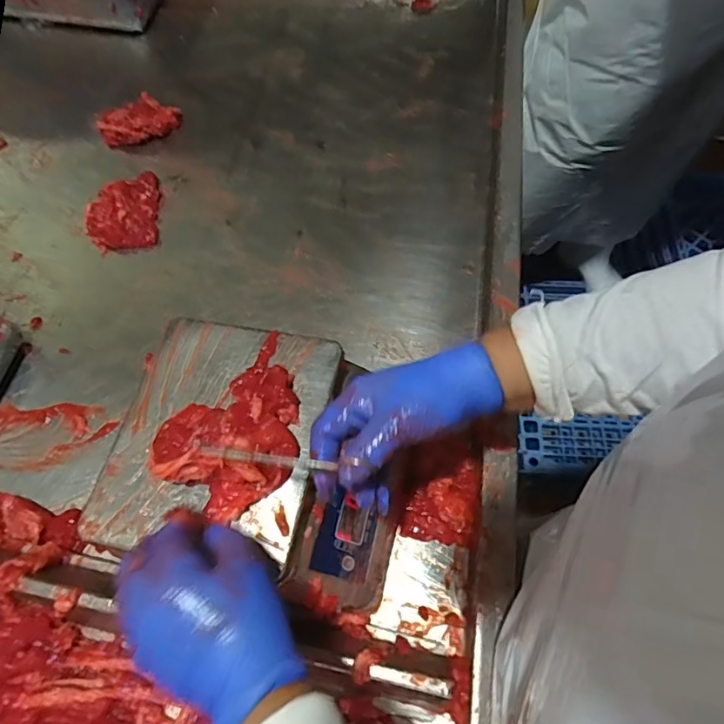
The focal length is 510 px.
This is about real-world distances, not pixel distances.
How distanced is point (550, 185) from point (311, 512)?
2.548ft

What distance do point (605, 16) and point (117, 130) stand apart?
2.400 feet

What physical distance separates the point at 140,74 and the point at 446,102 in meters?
0.559

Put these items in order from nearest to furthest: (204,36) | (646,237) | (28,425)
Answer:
(28,425) → (204,36) → (646,237)

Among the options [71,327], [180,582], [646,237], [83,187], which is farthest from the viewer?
[646,237]

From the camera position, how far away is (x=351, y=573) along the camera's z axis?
0.465 meters

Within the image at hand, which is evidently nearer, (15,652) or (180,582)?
(180,582)

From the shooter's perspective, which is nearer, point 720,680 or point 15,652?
point 720,680

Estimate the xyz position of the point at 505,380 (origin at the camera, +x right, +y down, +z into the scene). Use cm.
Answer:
(10.6, 1.4, 37.9)

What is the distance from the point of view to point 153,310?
0.697 meters

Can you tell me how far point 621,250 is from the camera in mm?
1325

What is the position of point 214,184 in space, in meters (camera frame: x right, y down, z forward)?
(-0.229, -0.275, 0.797)

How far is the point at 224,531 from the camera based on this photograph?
38.4 centimetres

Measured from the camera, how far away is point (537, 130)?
2.842ft

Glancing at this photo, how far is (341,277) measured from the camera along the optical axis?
2.253 ft

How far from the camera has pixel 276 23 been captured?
3.065 ft

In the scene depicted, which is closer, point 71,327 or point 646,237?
point 71,327

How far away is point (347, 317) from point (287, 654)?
41.6 centimetres

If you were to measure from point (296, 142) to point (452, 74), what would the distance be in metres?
0.273

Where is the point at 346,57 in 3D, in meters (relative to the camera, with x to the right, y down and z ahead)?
(-0.027, -0.533, 0.901)

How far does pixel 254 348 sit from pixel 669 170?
94.4cm

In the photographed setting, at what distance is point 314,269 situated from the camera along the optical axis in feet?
2.296

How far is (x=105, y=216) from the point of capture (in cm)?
73.8
